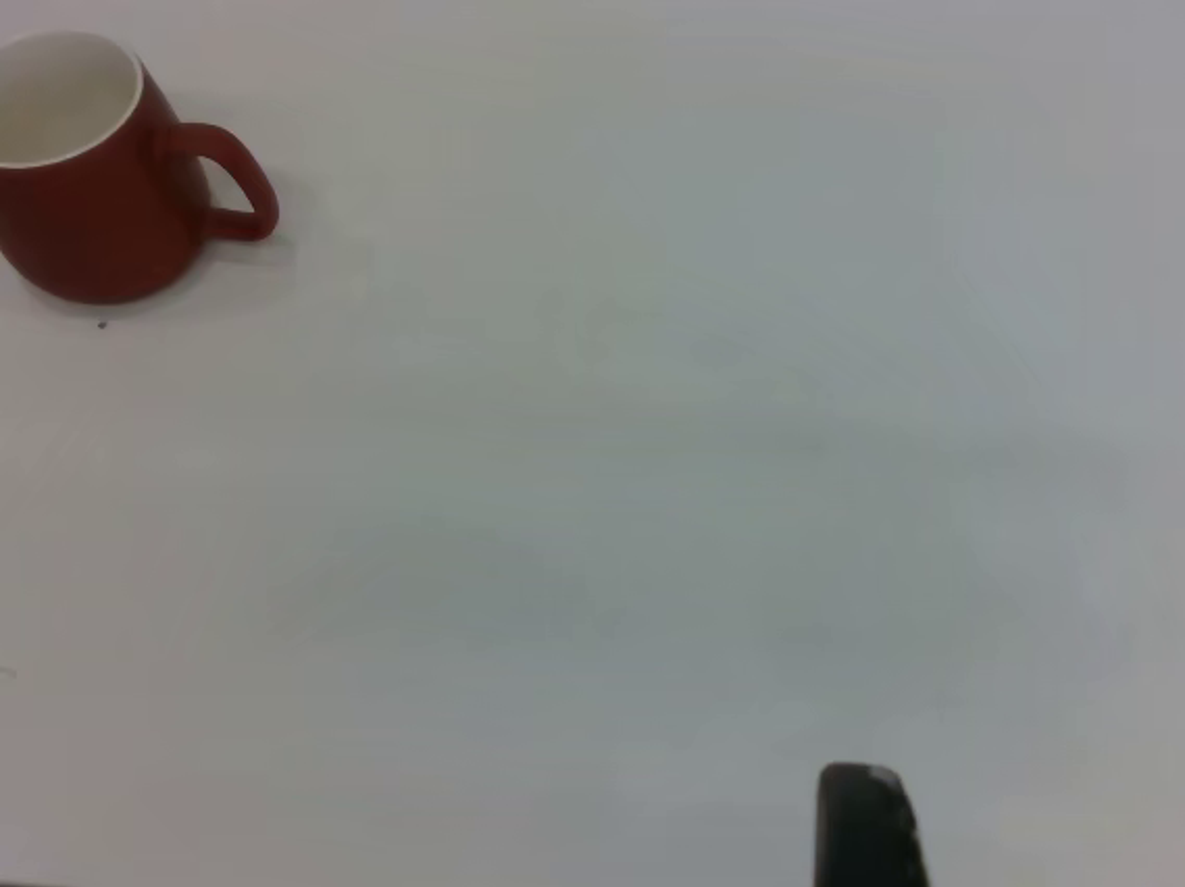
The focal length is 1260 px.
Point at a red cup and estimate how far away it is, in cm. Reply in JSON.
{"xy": [94, 173], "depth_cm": 50.6}
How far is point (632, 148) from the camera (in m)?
0.63
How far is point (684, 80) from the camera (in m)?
0.65
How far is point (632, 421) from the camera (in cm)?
55.1
